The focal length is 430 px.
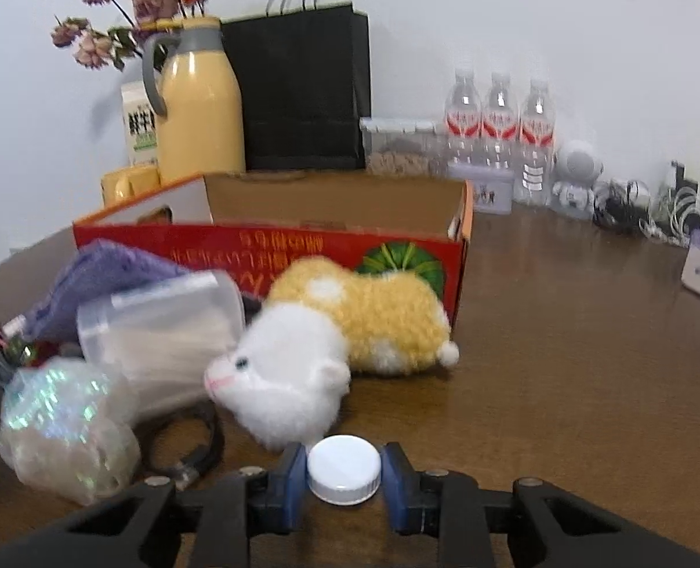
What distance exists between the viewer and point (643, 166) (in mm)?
640

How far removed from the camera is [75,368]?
152 mm

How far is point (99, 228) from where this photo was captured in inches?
12.27

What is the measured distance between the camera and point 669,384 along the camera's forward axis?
233 mm

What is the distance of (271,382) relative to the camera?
0.174 metres

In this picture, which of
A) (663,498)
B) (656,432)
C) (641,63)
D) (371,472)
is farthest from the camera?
(641,63)

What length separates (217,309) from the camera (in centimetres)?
20.5

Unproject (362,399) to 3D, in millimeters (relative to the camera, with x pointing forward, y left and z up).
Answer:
(227, -7, -62)

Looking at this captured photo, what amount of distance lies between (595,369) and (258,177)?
417mm

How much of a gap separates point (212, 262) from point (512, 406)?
22.1 cm

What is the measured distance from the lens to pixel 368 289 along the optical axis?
229mm

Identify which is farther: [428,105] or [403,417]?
[428,105]

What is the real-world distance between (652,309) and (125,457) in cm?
43.3

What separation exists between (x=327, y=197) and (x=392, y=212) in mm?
77

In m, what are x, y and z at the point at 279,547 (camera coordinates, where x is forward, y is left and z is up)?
(0.142, 0.028, -0.100)

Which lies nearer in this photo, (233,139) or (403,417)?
(403,417)

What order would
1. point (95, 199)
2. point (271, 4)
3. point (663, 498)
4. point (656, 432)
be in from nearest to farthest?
point (663, 498), point (656, 432), point (271, 4), point (95, 199)

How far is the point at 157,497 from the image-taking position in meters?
0.074

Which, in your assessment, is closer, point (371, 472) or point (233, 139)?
point (371, 472)

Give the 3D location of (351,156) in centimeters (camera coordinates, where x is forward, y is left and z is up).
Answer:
(67.1, -0.3, 20.6)

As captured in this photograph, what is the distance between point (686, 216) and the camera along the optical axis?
55.9 cm

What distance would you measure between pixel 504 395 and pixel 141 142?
2.377ft

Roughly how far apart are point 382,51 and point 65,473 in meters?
0.772
